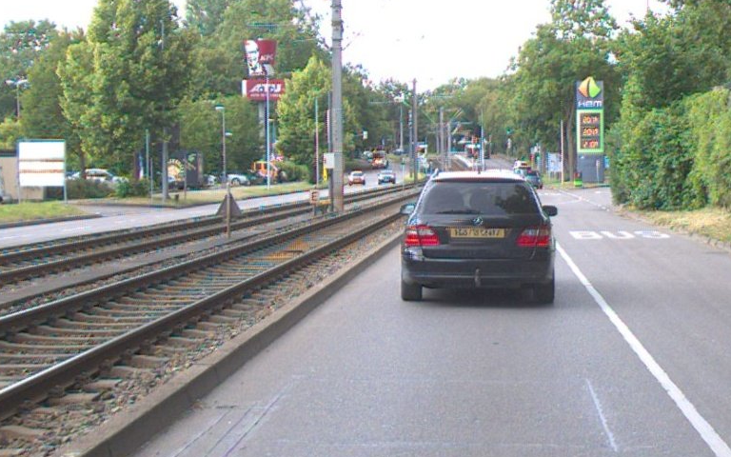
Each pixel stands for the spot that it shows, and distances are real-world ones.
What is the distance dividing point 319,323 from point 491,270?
2187mm

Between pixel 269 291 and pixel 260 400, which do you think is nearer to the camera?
pixel 260 400

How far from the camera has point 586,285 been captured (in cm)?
2023

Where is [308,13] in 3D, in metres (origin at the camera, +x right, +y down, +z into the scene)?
(-1.94, -7.15, 53.88)

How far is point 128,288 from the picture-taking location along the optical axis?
61.8ft

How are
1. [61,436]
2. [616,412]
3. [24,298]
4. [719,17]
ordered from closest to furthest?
1. [61,436]
2. [616,412]
3. [24,298]
4. [719,17]

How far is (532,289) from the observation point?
17.4 m

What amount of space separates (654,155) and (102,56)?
33.6 metres

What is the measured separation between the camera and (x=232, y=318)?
607 inches

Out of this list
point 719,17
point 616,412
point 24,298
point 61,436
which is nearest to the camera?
point 61,436

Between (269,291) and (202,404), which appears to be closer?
(202,404)

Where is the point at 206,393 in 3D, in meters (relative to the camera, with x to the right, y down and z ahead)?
(-1.04, 1.03, 10.34)

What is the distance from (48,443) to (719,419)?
13.1 ft

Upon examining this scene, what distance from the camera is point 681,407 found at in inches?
387

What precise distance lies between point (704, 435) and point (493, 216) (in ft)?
25.8

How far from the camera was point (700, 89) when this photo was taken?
162 feet

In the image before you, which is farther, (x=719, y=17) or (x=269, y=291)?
(x=719, y=17)

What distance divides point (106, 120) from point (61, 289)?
56837mm

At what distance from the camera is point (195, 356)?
12.0 m

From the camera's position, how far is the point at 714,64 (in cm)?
4757

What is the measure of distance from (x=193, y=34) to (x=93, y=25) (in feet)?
16.3

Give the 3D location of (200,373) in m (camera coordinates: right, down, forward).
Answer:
(-1.10, 0.92, 10.54)

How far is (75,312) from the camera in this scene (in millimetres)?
16346
